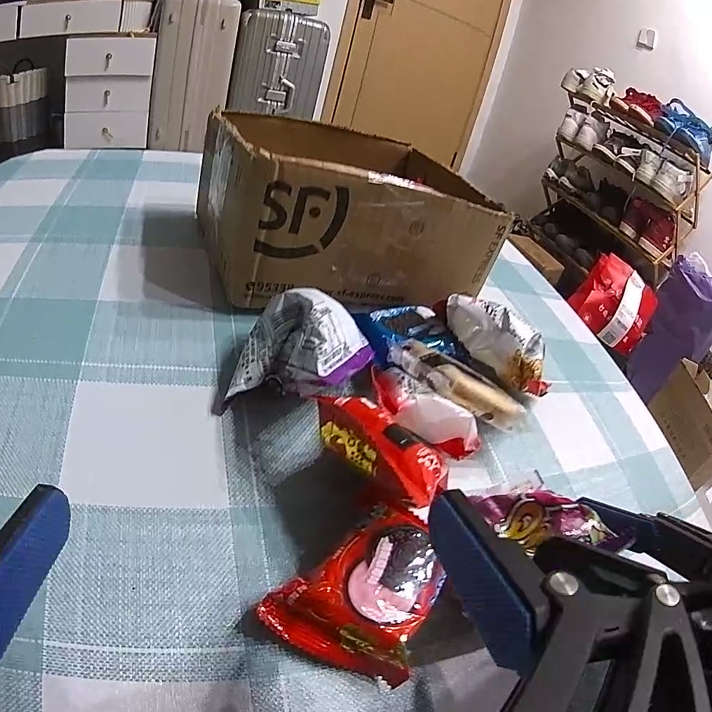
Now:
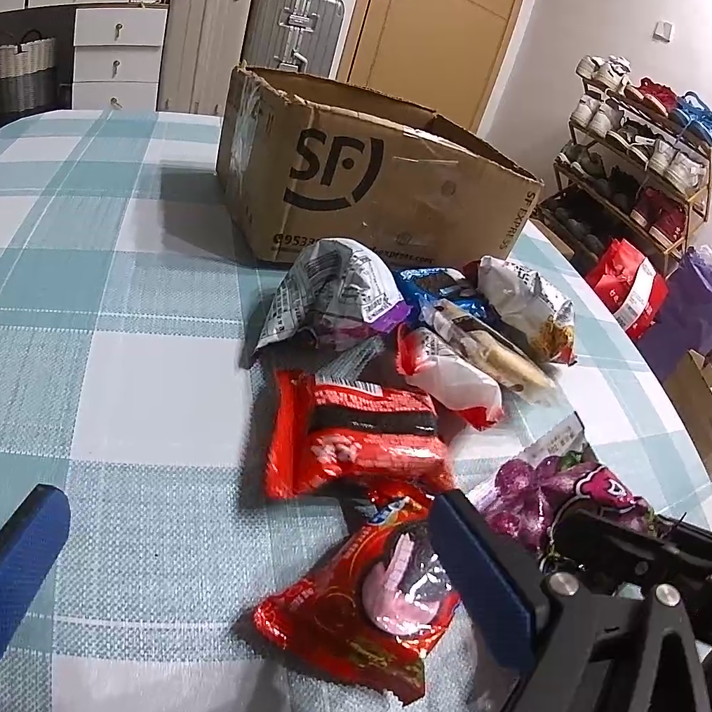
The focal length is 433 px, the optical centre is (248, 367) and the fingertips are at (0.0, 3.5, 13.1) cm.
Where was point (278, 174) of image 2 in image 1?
[247, 225]
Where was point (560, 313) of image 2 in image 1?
[528, 346]
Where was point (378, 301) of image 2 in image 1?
[337, 351]
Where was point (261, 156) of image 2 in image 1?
[232, 206]
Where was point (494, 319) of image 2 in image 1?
[463, 354]
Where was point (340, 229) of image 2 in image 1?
[309, 276]
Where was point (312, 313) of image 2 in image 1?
[277, 363]
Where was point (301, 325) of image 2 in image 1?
[268, 374]
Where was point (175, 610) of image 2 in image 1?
[150, 637]
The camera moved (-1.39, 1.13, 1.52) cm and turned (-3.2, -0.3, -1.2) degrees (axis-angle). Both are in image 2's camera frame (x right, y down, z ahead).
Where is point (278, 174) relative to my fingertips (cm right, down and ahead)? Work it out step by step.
Match in image 1: (247, 225)
Lens distortion: too large to triangulate
Estimated depth ≈ 22.4 cm
Right of the camera ≈ 1.7 cm
Down from the camera ≈ -10.8 cm
From the fingertips = (right, down, depth) − fingertips = (1.7, -10.8, 22.4) − (0.0, 3.5, 13.1) = (1.7, -14.3, 9.3) cm
Would closing now pinch that exact spot? no
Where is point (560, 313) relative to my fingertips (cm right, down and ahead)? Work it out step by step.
Match in image 1: (528, 346)
Lens distortion: too large to triangulate
Estimated depth ≈ 21.2 cm
Right of the camera ≈ 19.0 cm
Down from the camera ≈ -3.3 cm
From the fingertips = (right, down, depth) − fingertips = (19.0, -3.3, 21.2) − (0.0, 3.5, 13.1) = (19.0, -6.8, 8.1) cm
Would closing now pinch that exact spot? no
